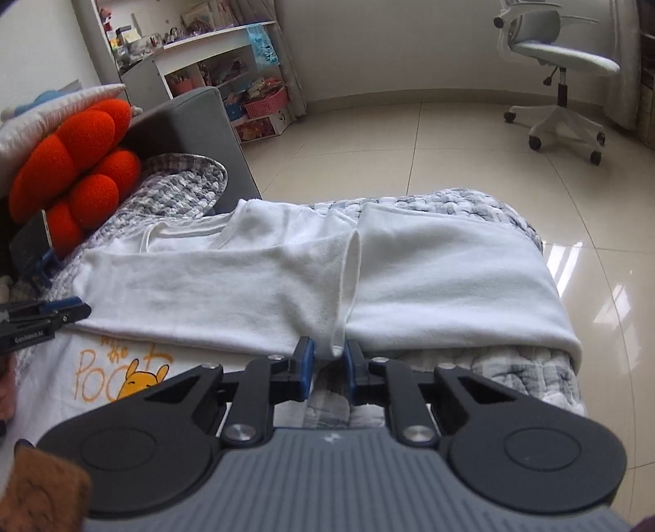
The z-distance from the camera to the surface at (175, 118) is 51.8 cm.
The depth of the surface at (491, 213) is 23.8 cm.
In the real scene, the surface at (502, 131) and the surface at (211, 327) are separated by 152.6 cm, point to point.
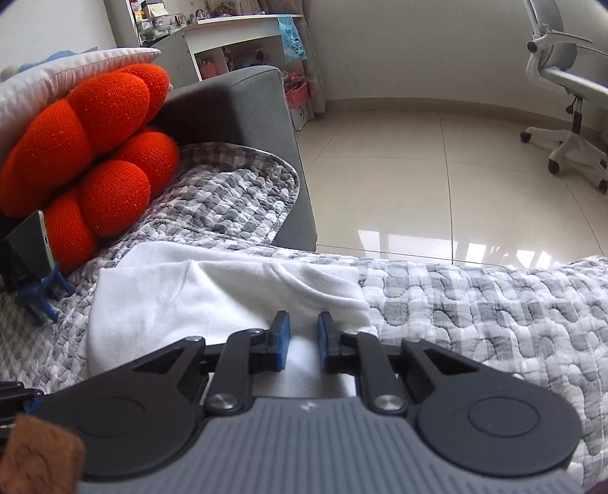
The z-distance from the camera to the surface at (410, 150) is 120.2 cm.
The depth of the surface at (216, 214) is 37.3 cm.
In the real scene, the surface at (497, 354) and the surface at (410, 150) are separated by 125.3 cm, point to point.
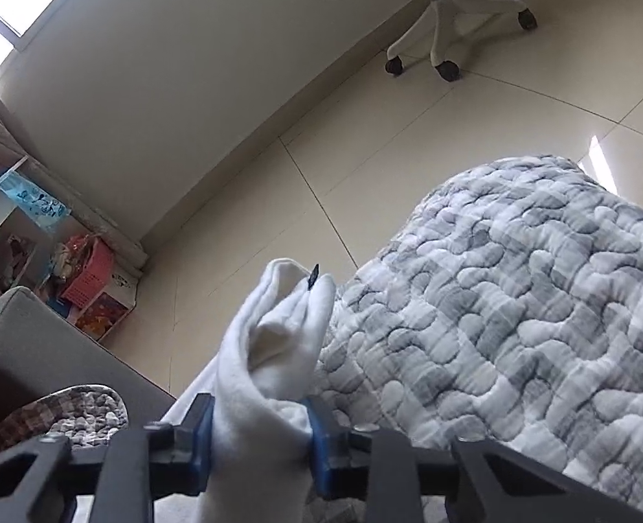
The z-distance from the camera to the surface at (228, 240) is 161.8 cm.
The depth of the surface at (109, 330) is 183.8 cm.
In the real scene, the surface at (560, 280) and the surface at (109, 330) are separated by 193.1 cm, point to point.
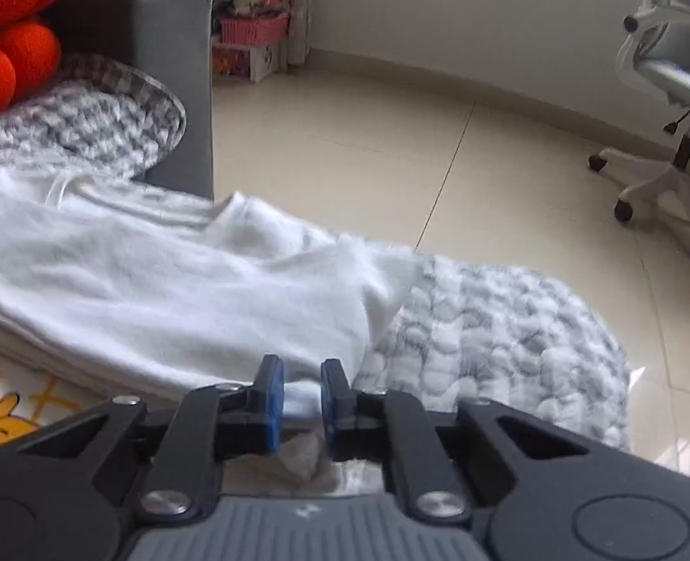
The z-distance from the camera to the surface at (499, 230) is 110.3 cm.
The depth of the surface at (498, 355) is 23.3 cm.
In the real scene, the surface at (498, 355) and the surface at (359, 31) are separated by 192.9 cm, point to point.
